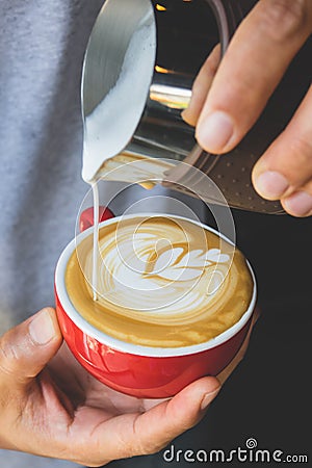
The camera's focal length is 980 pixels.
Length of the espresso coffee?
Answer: ~9.3 cm
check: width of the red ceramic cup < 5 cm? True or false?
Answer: false
